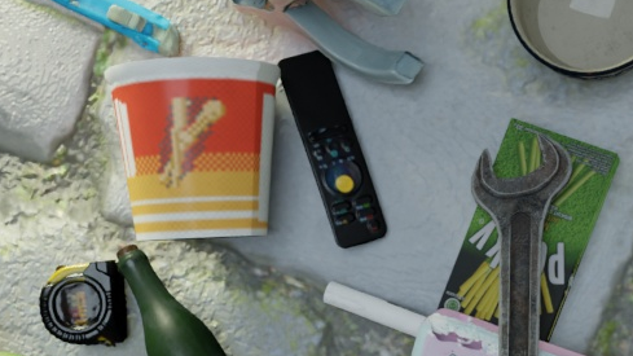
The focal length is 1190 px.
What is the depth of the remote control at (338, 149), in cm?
88.5
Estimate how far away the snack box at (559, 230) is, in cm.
84.5
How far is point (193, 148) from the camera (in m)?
0.803
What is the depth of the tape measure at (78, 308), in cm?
91.9
